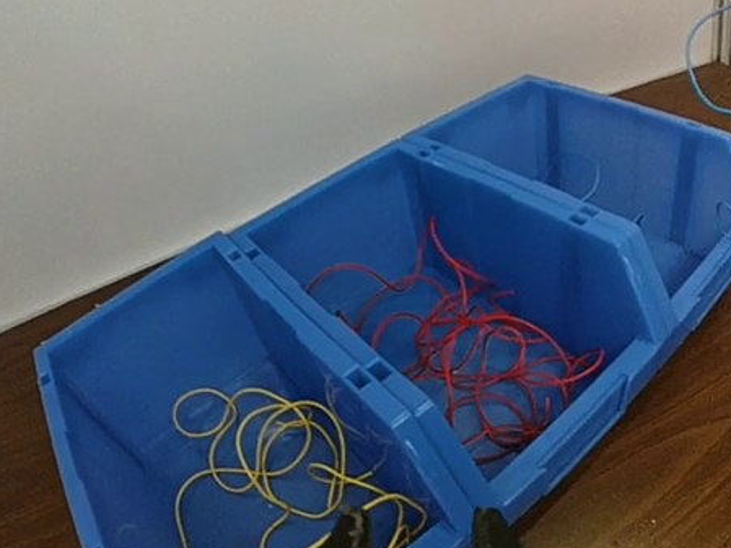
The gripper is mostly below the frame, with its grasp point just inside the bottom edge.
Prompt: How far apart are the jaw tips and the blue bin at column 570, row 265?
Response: 246 millimetres

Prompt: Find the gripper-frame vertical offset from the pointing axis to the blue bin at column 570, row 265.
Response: 53 millimetres down

